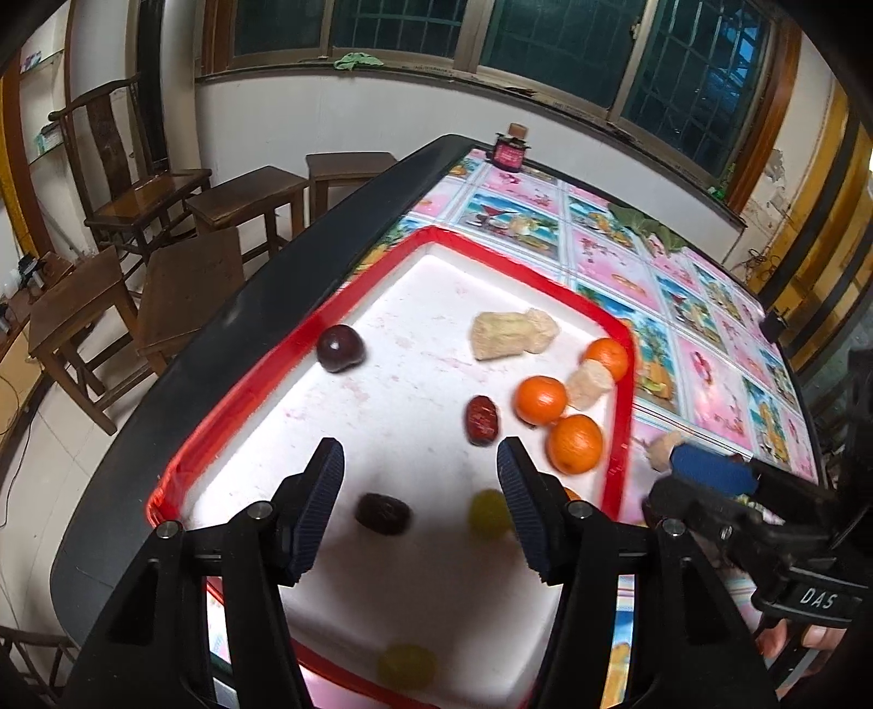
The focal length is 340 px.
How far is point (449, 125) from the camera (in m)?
1.099
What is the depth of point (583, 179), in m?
1.090
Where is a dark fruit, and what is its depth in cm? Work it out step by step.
Pixel: (341, 346)
Edge pixels: (317, 356), (361, 338)
Size in pixels = sqrt((361 - 317)^2 + (356 - 338)^2) = 48 px
Real size ≈ 2.8 cm
Depth = focal length * real size / size in pixels = 340 * 2.8 / 48 = 19.8 cm
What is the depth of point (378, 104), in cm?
108.8
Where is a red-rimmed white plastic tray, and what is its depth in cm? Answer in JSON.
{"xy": [441, 589], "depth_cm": 13.5}
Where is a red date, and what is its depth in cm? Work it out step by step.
Pixel: (480, 417)
Edge pixels: (482, 395), (482, 445)
Size in pixels = 445 - 395 = 50 px
Real size ≈ 2.9 cm
Depth = focal length * real size / size in pixels = 340 * 2.9 / 50 = 19.7 cm
